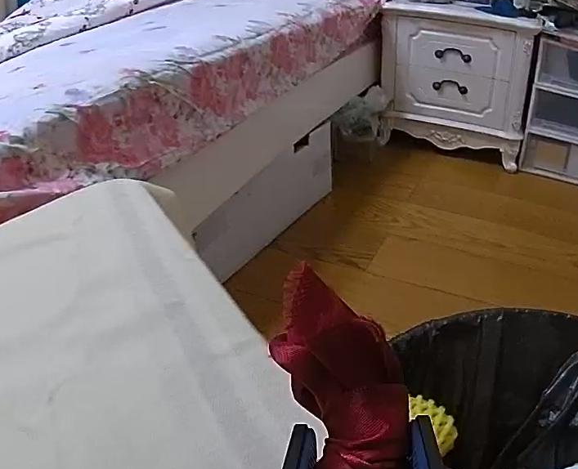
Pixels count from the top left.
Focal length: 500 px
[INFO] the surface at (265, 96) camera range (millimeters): 1151
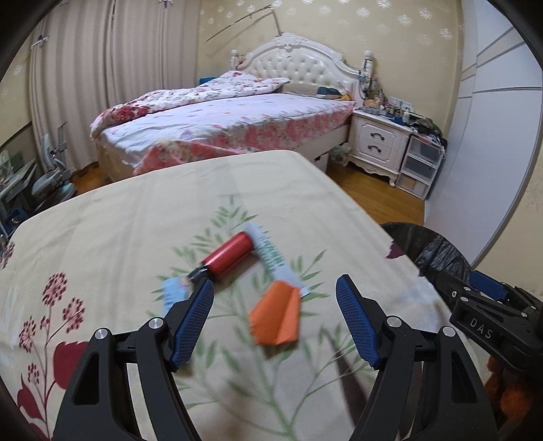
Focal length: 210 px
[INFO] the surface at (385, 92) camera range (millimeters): 1519
